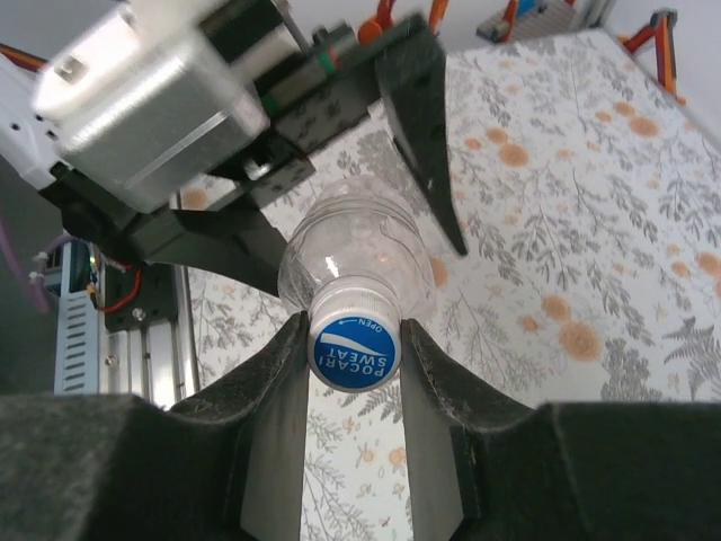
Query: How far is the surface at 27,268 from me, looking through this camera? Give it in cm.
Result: Depth: 49.1 cm.
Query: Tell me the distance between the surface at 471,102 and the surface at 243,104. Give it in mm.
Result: Around 604 mm, point to point.
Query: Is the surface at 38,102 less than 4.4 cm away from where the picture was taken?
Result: no
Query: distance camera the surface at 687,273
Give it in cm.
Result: The depth is 49.7 cm.
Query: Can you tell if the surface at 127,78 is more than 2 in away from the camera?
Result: yes
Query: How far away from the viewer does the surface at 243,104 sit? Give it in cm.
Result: I'd say 10.2 cm.
